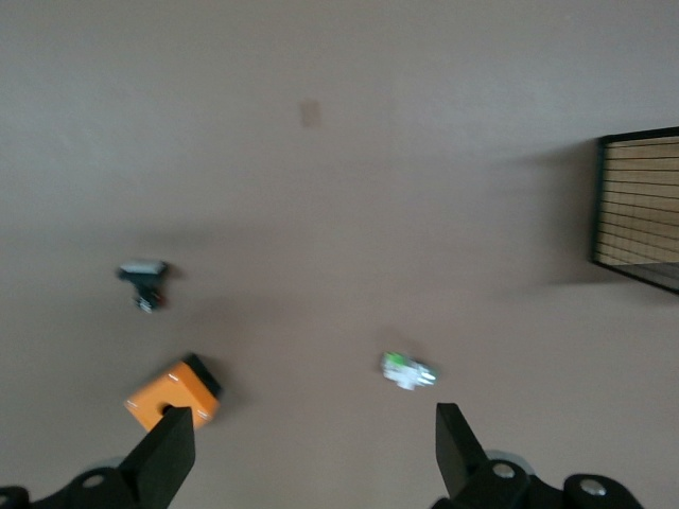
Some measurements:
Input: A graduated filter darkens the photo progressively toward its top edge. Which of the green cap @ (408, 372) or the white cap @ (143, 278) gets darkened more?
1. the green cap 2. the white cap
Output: 2.
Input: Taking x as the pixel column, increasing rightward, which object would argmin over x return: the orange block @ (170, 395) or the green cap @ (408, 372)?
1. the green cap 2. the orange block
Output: 2.
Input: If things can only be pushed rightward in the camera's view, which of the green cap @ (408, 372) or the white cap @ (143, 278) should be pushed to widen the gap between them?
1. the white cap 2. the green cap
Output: 2.
